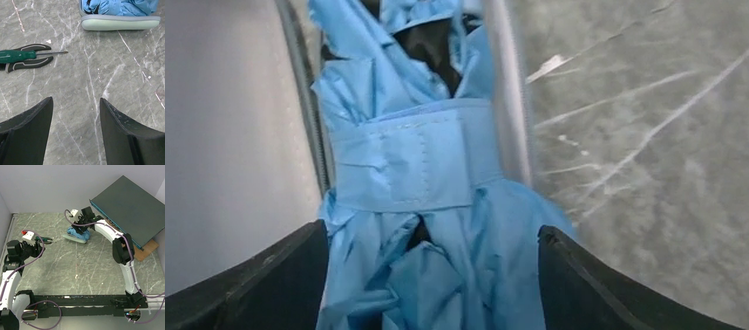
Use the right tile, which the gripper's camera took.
Find the distance between the umbrella seen at column 412, row 168 and the camera. Give it in cm.
Answer:
16.3
Distance of the spot at pixel column 408, row 25 from the lens? Give it in cm.
Answer:
16.8
Camera distance of the spot at pixel column 273, row 276? Give it in cm.
Answer:
10.4
